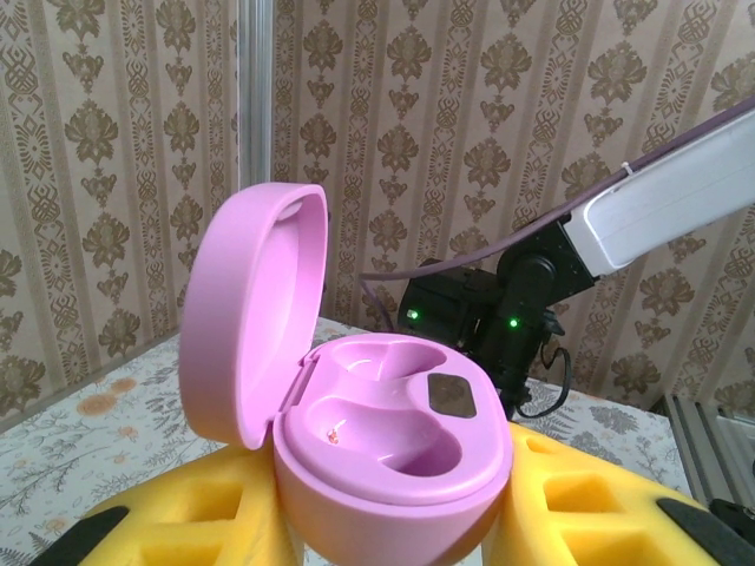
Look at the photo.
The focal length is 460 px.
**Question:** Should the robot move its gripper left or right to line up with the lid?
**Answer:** left

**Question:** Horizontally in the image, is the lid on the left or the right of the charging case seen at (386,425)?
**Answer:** left

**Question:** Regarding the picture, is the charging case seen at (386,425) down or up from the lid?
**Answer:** down

